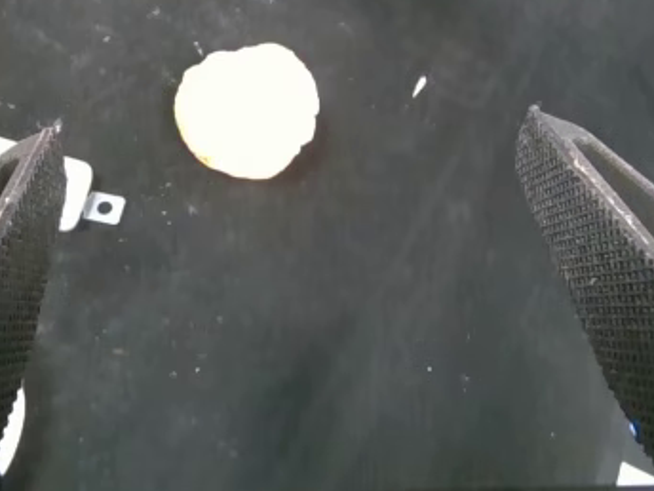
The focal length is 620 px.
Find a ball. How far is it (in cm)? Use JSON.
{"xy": [244, 109], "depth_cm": 33.3}
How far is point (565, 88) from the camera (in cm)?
44.3
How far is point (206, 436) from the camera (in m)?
0.288
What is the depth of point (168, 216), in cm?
33.2
